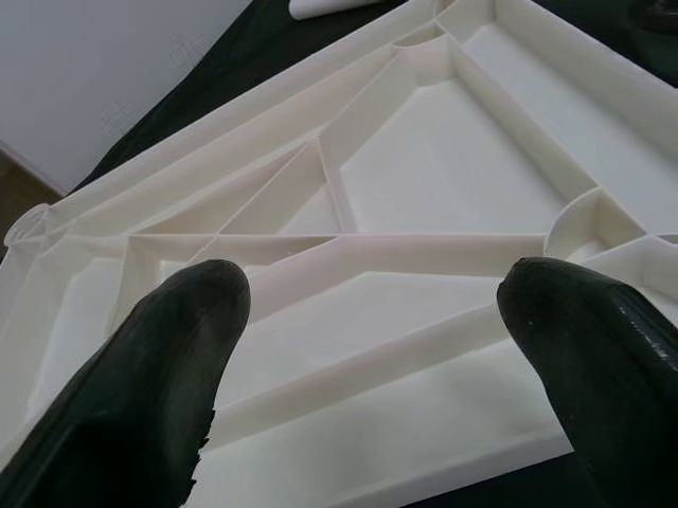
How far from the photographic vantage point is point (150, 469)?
0.200ft

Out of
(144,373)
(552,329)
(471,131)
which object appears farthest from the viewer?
(471,131)

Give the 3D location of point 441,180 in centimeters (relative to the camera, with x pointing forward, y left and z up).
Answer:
(26.1, -5.9, 4.5)

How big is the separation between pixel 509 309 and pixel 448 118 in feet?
0.730

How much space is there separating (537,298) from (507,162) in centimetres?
17.5

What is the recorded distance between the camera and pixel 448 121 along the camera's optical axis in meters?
0.291

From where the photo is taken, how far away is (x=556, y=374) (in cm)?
8.2

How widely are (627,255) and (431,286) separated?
85mm

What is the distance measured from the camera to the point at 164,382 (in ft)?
0.208

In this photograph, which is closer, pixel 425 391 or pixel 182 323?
pixel 182 323

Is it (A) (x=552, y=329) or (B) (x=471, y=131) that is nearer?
(A) (x=552, y=329)

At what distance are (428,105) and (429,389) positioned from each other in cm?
21.4

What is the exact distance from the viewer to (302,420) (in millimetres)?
200

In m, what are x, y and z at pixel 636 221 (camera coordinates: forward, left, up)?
(0.168, -0.116, 0.013)

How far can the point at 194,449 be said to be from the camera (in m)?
0.074

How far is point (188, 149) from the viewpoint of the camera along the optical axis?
1.190ft

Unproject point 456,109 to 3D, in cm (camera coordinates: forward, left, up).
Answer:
(29.3, -7.7, 10.0)

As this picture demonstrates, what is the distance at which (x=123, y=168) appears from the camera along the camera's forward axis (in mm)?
358

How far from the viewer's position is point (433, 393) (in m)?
0.181

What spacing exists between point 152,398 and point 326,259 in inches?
7.04

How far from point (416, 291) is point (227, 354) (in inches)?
5.54

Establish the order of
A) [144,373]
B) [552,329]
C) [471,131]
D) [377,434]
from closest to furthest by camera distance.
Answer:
[144,373]
[552,329]
[377,434]
[471,131]
